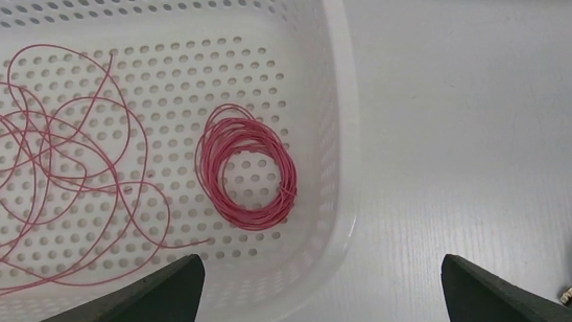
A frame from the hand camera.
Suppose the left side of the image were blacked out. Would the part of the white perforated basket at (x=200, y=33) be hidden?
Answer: Yes.
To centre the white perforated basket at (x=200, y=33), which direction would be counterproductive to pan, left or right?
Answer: Right.
